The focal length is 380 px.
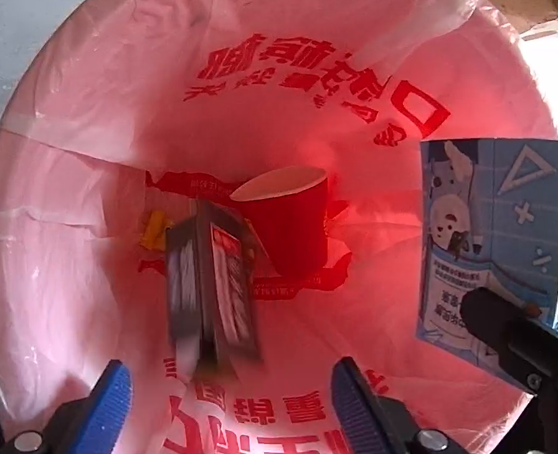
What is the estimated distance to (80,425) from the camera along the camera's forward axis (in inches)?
2.85

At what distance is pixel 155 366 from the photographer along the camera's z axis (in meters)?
0.187

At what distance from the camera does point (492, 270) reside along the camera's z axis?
11.4cm

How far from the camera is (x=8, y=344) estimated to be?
0.083 meters

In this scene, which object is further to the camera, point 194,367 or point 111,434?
point 194,367

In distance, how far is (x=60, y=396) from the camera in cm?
9.8

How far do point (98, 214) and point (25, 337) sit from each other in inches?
3.61

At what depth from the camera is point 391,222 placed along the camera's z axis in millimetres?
292

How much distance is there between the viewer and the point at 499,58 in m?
0.141

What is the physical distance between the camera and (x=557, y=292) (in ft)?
0.303

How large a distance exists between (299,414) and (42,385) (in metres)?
0.171

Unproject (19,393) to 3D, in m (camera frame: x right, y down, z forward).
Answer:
(-0.073, 0.046, 0.083)

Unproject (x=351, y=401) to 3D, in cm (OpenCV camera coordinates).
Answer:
(2.1, 4.6, 9.5)

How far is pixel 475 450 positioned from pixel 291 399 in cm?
12.4

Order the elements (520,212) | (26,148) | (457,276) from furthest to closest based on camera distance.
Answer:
(457,276) > (520,212) > (26,148)

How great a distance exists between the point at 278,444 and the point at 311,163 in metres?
0.225

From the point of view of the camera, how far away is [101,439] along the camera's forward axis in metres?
0.080

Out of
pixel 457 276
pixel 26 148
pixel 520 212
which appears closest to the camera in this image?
pixel 26 148

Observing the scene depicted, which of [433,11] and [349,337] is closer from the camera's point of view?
[433,11]

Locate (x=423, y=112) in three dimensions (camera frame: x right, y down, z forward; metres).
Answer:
(0.088, -0.070, 0.214)

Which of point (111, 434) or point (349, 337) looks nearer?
point (111, 434)

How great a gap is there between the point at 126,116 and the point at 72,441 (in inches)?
4.95
